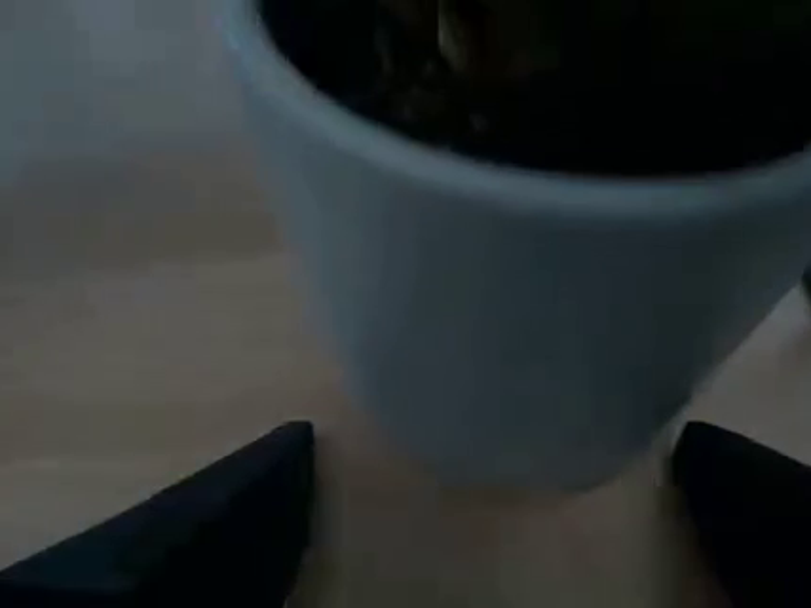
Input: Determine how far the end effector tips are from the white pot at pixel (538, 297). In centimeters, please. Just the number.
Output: 5.8
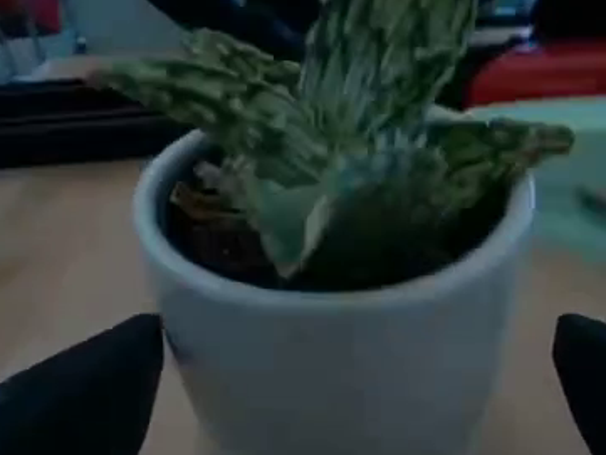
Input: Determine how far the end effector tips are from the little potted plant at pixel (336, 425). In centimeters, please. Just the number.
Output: 2.1
